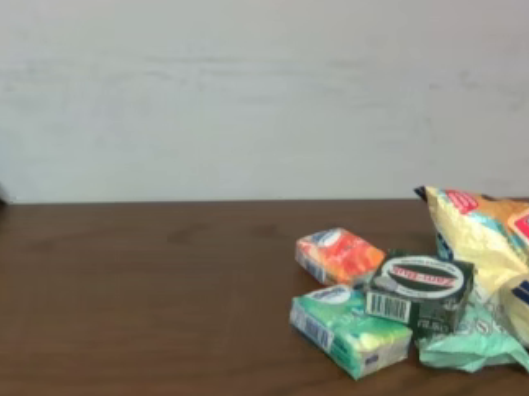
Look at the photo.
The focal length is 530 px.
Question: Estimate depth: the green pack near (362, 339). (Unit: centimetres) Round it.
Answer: 36 cm.

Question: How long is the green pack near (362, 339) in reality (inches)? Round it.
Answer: 3 in.

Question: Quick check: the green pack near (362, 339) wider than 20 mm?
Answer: Yes.

